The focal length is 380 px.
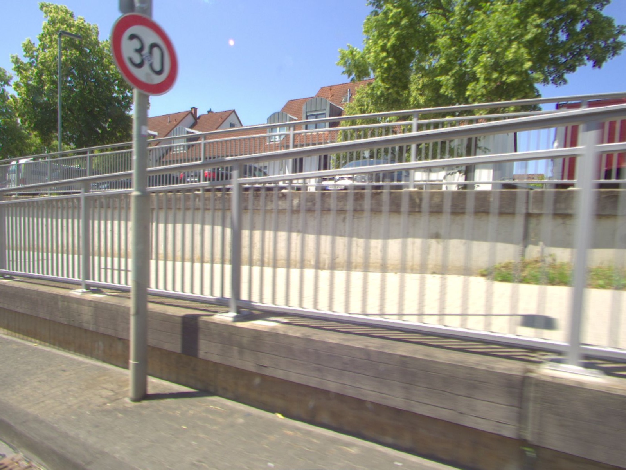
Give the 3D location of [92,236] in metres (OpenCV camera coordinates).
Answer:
(-2.55, 0.02, 4.45)

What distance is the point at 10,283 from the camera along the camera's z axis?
17.5 feet

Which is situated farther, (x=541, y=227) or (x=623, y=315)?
(x=541, y=227)

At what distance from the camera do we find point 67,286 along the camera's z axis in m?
5.03

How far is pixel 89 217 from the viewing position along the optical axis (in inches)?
177

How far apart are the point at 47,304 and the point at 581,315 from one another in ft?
19.3

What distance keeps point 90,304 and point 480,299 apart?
4.32 m

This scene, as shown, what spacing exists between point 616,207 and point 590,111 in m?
4.32

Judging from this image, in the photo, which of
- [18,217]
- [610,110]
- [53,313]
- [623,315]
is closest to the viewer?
[610,110]

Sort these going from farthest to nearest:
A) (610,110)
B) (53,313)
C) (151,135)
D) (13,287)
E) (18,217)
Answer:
1. (18,217)
2. (13,287)
3. (53,313)
4. (151,135)
5. (610,110)

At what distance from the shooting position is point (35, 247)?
530 centimetres

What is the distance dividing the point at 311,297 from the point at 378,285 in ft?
4.46

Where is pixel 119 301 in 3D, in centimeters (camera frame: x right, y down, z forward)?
(-201, 67, 397)

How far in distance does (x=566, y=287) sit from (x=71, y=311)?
6.12 meters

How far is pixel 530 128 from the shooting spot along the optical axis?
6.76ft

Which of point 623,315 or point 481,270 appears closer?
point 623,315

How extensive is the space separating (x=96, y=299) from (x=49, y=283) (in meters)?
1.73

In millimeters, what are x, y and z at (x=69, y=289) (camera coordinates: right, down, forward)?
(-2999, 648, 4738)

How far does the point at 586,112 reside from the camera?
6.26ft

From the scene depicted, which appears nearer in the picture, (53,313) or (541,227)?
(53,313)

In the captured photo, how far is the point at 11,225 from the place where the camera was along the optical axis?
5.56m

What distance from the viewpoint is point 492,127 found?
2.14 meters

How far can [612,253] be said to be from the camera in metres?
5.29
